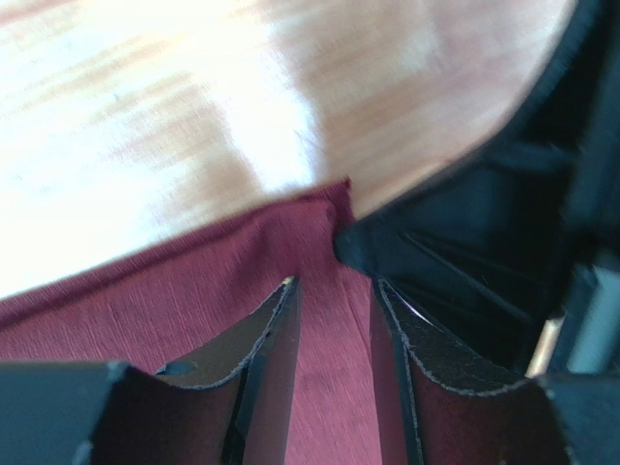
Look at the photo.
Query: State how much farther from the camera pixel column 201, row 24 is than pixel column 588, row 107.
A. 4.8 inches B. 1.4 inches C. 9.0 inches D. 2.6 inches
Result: D.
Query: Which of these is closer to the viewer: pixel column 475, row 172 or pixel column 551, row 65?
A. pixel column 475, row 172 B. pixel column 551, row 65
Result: B.
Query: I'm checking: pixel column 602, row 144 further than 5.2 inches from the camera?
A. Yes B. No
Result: B.
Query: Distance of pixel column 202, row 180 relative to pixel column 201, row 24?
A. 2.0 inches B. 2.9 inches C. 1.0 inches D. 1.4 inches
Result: A.
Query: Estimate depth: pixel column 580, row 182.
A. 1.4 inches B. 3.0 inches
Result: B.
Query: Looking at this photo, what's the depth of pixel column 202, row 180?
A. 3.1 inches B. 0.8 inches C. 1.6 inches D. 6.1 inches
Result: D.
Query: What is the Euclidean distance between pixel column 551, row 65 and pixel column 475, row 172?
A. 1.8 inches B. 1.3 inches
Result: B.
